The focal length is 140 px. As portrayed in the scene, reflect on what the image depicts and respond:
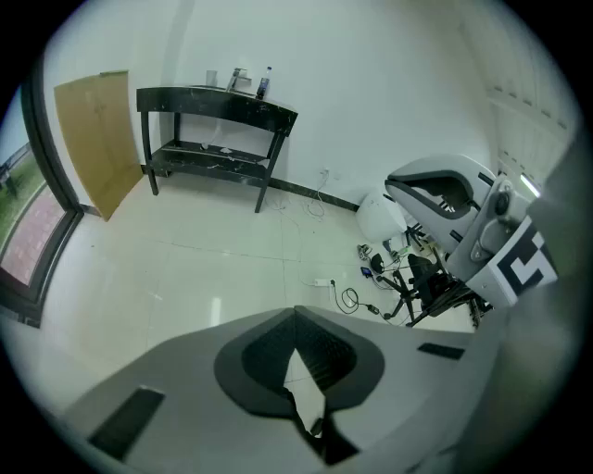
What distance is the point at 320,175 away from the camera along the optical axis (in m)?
1.735

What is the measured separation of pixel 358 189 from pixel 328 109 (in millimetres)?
1196

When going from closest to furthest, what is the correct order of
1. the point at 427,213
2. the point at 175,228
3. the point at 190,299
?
the point at 427,213 → the point at 190,299 → the point at 175,228

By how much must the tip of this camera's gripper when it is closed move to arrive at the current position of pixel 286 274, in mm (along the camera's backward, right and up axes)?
(-1042, -104, -265)

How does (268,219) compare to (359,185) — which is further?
(359,185)

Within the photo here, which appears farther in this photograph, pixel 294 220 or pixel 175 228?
pixel 294 220

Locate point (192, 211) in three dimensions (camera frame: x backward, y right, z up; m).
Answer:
(-1.096, -0.971, 0.233)

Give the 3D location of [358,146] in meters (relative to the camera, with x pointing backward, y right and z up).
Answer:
(-1.405, 0.704, 1.061)

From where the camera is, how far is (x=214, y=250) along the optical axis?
1.006 m

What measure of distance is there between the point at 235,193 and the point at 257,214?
1.186 ft

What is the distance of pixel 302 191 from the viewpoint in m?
1.909

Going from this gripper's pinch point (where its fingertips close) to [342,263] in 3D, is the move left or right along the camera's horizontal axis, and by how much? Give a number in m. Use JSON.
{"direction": "right", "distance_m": 0.477}

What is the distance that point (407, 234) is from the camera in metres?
2.589

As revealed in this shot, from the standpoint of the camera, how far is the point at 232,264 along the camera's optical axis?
1.007 m

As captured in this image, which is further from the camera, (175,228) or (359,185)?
(359,185)

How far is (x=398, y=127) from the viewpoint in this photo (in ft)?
3.809

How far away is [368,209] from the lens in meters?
1.924

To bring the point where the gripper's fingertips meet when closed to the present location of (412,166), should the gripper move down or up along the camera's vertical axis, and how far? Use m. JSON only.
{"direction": "up", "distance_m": 0.131}

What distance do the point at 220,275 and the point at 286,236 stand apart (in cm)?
70.7

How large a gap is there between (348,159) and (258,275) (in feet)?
5.419

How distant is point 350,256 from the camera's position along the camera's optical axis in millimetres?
1598

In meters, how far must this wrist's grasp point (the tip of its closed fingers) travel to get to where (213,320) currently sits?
0.964

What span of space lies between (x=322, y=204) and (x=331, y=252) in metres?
0.832

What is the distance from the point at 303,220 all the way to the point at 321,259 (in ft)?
1.693

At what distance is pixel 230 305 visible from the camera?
0.839 metres

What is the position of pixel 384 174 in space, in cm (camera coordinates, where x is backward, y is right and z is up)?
(-173.1, 125.0, 90.0)

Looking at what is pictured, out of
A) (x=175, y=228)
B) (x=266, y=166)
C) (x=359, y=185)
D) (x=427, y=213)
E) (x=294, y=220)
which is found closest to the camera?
(x=427, y=213)
